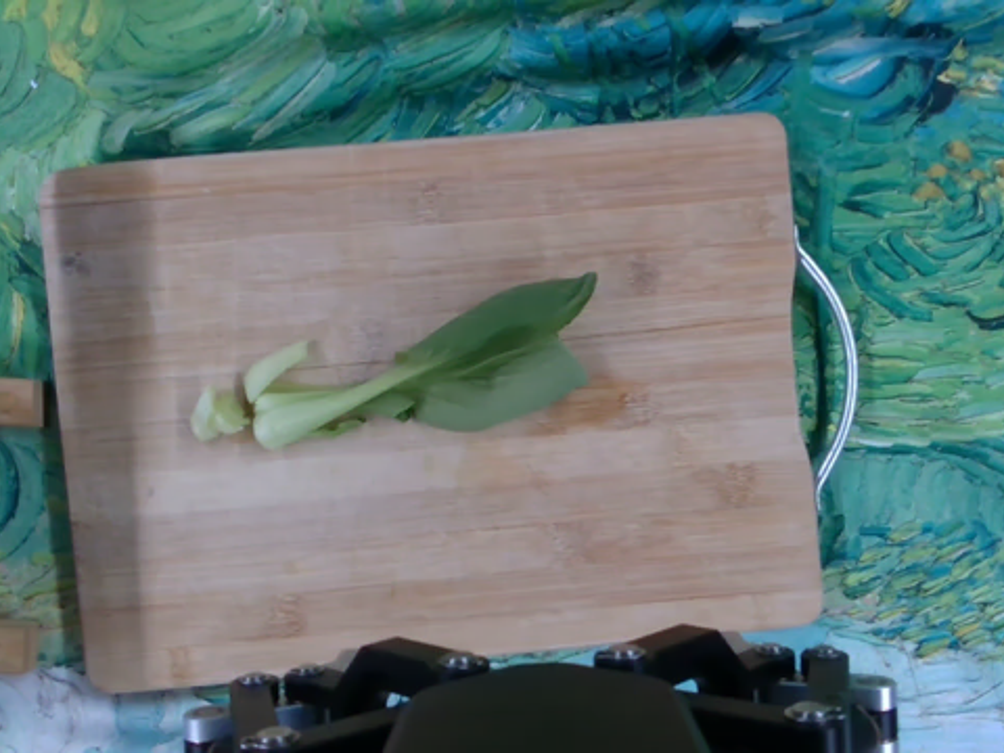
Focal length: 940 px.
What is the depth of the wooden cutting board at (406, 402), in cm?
42.8
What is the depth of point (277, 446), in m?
0.426
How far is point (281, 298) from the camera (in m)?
0.431
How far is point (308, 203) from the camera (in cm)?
43.2
